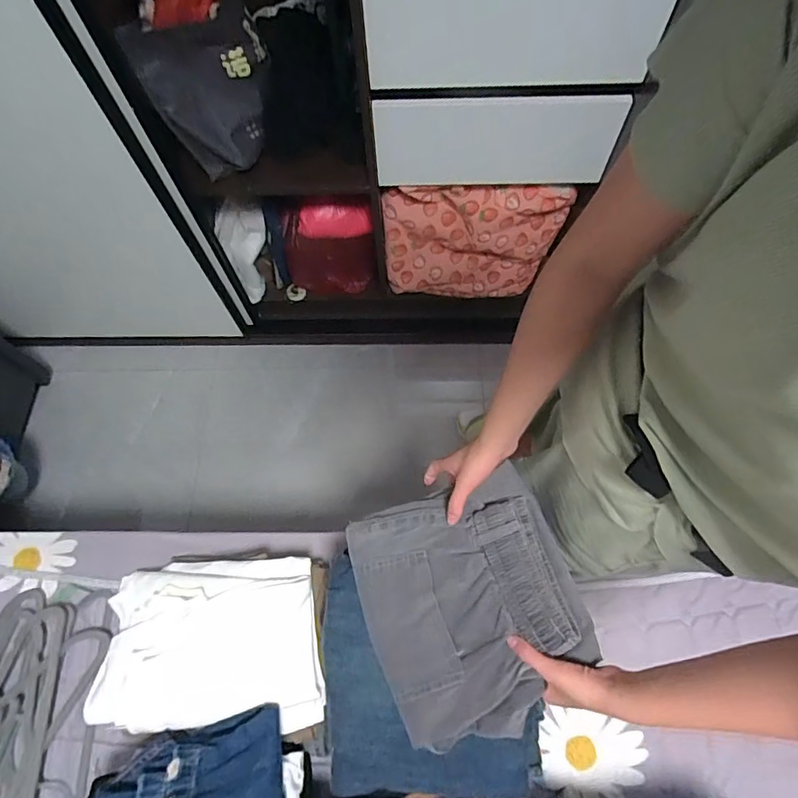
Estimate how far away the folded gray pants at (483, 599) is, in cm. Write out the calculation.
Edge pixels: (425, 499), (520, 736)
True span: about 29.6 cm
Apparent span = sqrt((520 - 425)^2 + (736 - 499)^2) = 255 px
Focal length: about 500 px
Distance from the camera = focal length * true span / apparent span = 500 * 29.6 / 255 = 58.0 cm
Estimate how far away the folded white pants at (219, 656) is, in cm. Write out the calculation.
Edge pixels: (83, 705), (325, 705)
True span: about 34.9 cm
Apparent span = 325 - 83 = 242 px
Distance from the camera = focal length * true span / apparent span = 500 * 34.9 / 242 = 72.1 cm
